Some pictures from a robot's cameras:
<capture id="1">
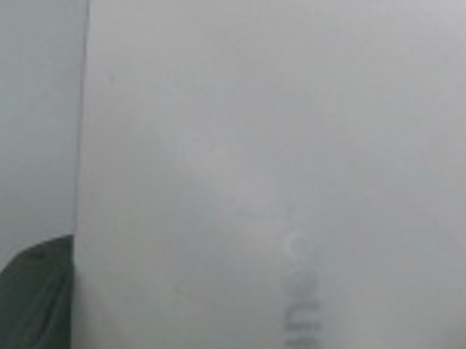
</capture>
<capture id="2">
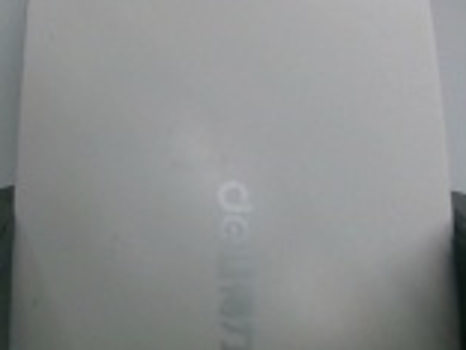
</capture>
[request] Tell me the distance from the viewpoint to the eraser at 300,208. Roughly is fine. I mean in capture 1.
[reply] approx. 88 mm
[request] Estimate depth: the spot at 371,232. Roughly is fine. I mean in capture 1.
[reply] approx. 87 mm
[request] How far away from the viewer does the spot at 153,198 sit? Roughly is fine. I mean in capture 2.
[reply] approx. 86 mm
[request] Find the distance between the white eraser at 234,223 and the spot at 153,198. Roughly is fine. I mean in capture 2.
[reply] approx. 11 mm
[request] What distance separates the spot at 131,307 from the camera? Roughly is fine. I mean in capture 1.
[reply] approx. 85 mm
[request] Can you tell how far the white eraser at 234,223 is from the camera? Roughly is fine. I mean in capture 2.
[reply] approx. 86 mm
